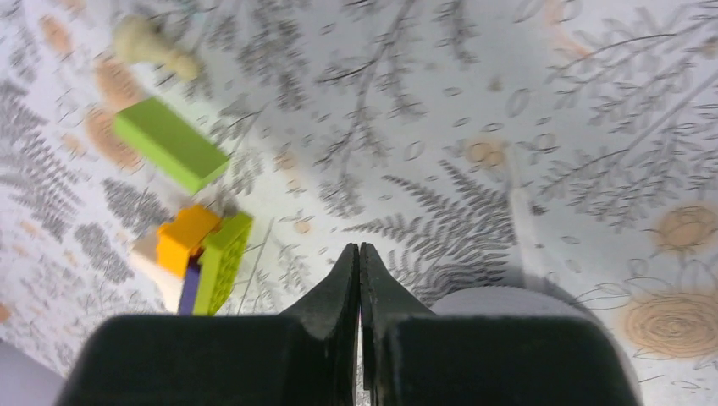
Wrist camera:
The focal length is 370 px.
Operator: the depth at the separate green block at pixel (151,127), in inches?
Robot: 7.0 in
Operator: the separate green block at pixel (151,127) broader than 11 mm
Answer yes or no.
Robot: yes
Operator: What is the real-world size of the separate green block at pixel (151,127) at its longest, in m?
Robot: 0.052 m
